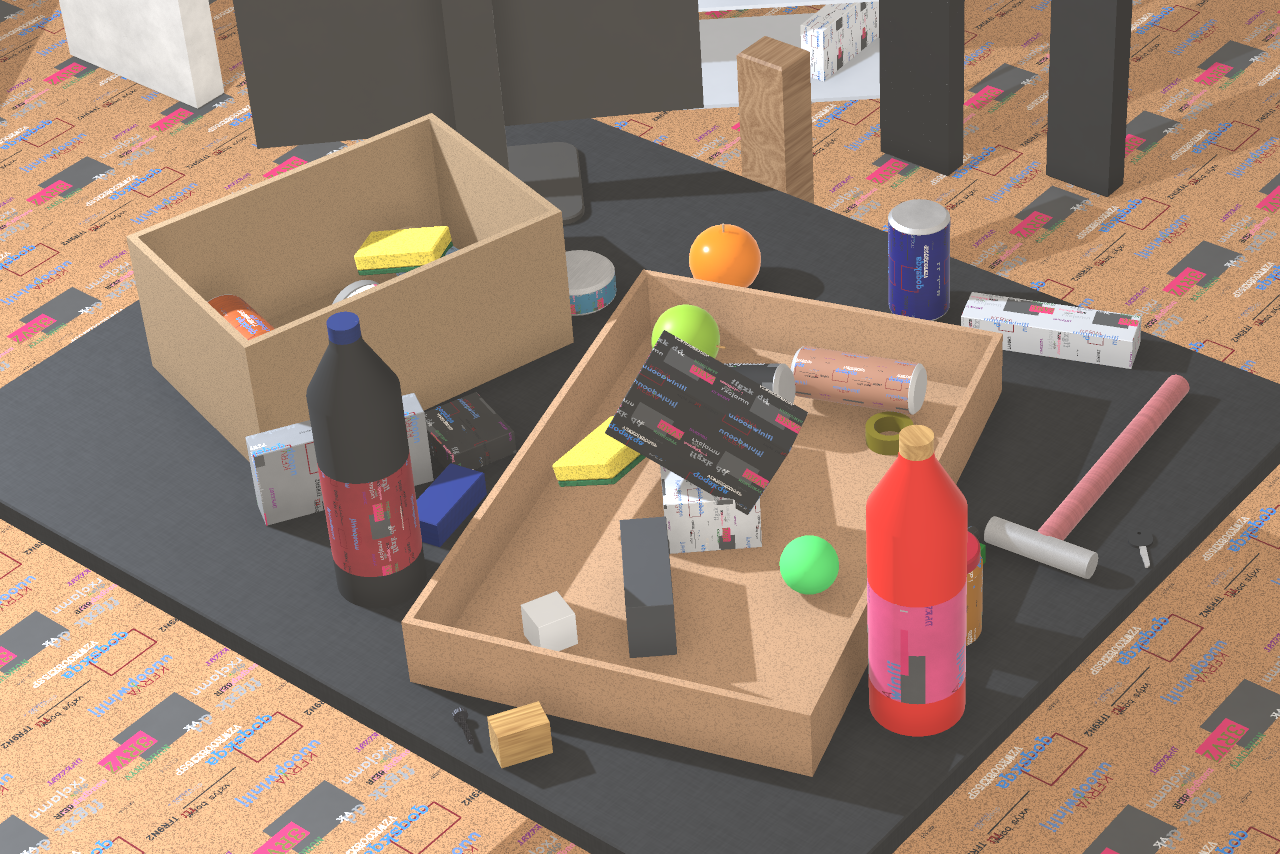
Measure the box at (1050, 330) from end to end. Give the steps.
Physical size ~ 19.0 cm
Endpoints: (961, 317), (1139, 343)
Size in the image = sqrt((1139 - 961)**2 + (343 - 317)**2) = 180 px
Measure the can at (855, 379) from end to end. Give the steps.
Physical size ~ 13.9 cm
Endpoints: (791, 369), (925, 390)
Size in the image = sqrt((925 - 791)**2 + (390 - 369)**2) = 136 px
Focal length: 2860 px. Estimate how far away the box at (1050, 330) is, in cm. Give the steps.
Depth = focal length * physical size / size in the image = 2860 * 19.0 / 180 = 301.9 cm
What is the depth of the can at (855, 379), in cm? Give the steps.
Depth = focal length * physical size / size in the image = 2860 * 13.9 / 136 = 292.3 cm
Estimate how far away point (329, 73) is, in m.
3.23
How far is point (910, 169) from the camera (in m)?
4.67
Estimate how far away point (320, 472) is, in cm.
270.2
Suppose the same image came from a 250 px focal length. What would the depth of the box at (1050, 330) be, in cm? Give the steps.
Depth = focal length * physical size / size in the image = 250 * 19.0 / 180 = 26.4 cm
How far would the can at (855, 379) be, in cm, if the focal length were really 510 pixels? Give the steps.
Depth = focal length * physical size / size in the image = 510 * 13.9 / 136 = 52.1 cm
